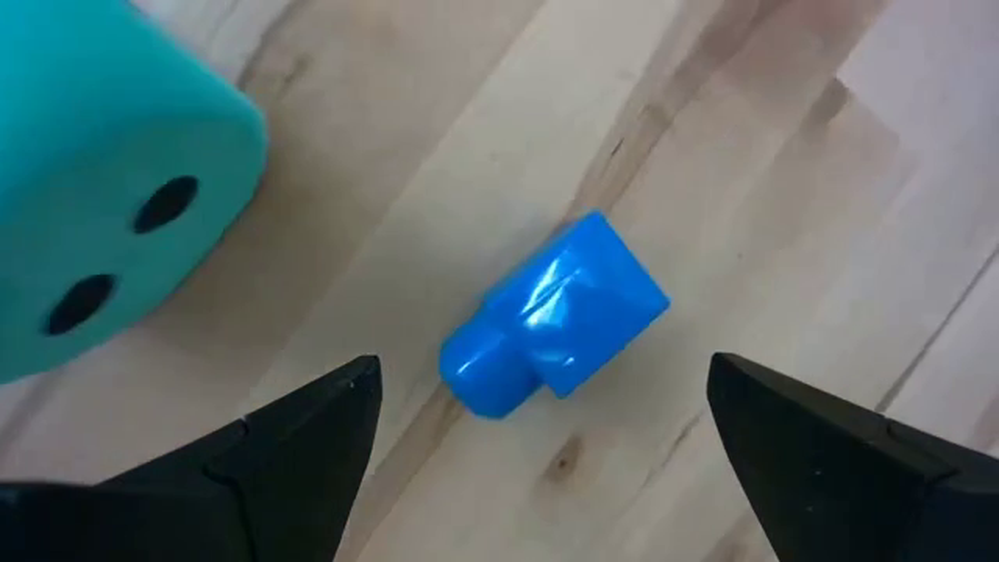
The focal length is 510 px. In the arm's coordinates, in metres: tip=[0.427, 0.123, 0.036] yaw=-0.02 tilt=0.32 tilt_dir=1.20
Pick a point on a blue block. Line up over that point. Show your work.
Blue block: at (556, 337)
Going straight down, the gripper lands at: (536, 359)
Offset right in the picture ~ 0.005 m
Offset up in the picture ~ 0.005 m
Picture right, in the arm's axes = (cos(yaw), sin(yaw)) = (cos(-0.02), sin(-0.02)) = (1.000, -0.020)
Picture up, in the arm's axes = (-sin(yaw), cos(yaw)) = (0.020, 1.000)
Move = offset right * picture right + offset up * picture up = 0.005 * (1.000, -0.020) + 0.005 * (0.020, 1.000) = (0.005, 0.005) m
Goal = tip + move = (0.427, 0.123) + (0.005, 0.005) = (0.432, 0.128) m
Distance to move = sqrt(0.005**2 + 0.005**2) = 0.007 m
Already lined up (within 0.02 m)? 0.007 < 0.02, so yes
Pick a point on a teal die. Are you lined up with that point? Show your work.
Teal die: at (94, 172)
Going straight down, the gripper lands at: (536, 359)
Offset right in the picture ~ -0.081 m
Offset up in the picture ~ 0.039 m
Picture right, in the arm's axes = (cos(yaw), sin(yaw)) = (cos(-0.02), sin(-0.02)) = (1.000, -0.020)
Picture up, in the arm's axes = (-sin(yaw), cos(yaw)) = (0.020, 1.000)
Move = offset right * picture right + offset up * picture up = -0.081 * (1.000, -0.020) + 0.039 * (0.020, 1.000) = (-0.080, 0.041) m
Goal = tip + move = (0.427, 0.123) + (-0.080, 0.041) = (0.347, 0.164) m
Distance to move = sqrt((-0.080)**2 + 0.041**2) = 0.090 m
Lined up (within 0.02 m)? 0.090 >= 0.02, so no
